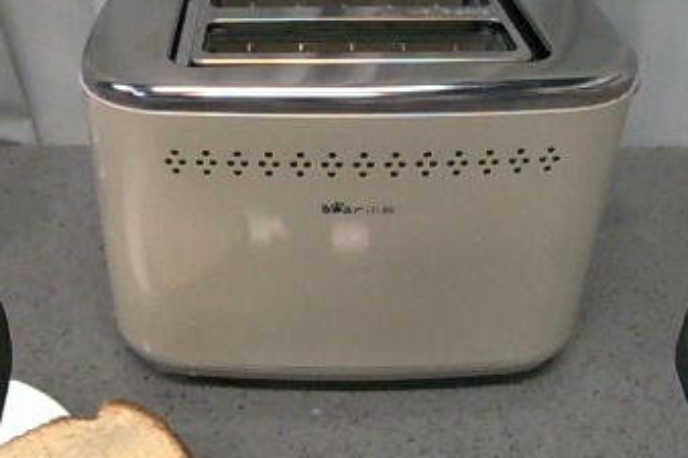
the toaster left or right of hand - Right
the toaster forward offset from the gripper tips along the gripper's axis - 8.5 inches
